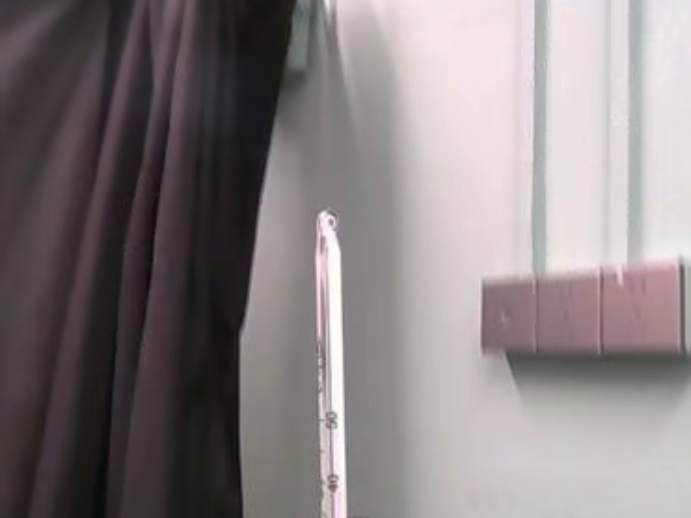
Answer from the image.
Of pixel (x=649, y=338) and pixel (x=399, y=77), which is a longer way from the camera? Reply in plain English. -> Between pixel (x=649, y=338) and pixel (x=399, y=77), the greater distance from the camera belongs to pixel (x=399, y=77).
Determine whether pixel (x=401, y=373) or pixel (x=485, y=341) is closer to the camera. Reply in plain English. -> In the depth comparison of pixel (x=401, y=373) and pixel (x=485, y=341), the closer one is pixel (x=485, y=341).
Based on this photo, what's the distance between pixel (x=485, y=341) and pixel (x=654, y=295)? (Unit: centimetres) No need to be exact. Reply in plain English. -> The direct distance between pixel (x=485, y=341) and pixel (x=654, y=295) works out to 23 centimeters.
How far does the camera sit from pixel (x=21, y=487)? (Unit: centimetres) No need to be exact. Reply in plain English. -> Looking through the camera, pixel (x=21, y=487) is about 114 centimeters away.
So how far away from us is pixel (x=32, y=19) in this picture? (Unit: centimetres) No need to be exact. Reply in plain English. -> The photo places pixel (x=32, y=19) at a depth of 129 centimeters.
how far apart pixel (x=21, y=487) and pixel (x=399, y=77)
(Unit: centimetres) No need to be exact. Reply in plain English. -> Between pixel (x=21, y=487) and pixel (x=399, y=77), the distance is 90 centimeters.
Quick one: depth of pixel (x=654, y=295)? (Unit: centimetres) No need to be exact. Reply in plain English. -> Relative to the camera, pixel (x=654, y=295) sits at a depth of 72 centimeters.
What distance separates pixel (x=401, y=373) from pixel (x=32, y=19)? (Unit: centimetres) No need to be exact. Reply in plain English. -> A straight line from pixel (x=401, y=373) to pixel (x=32, y=19) would be 90 centimeters long.
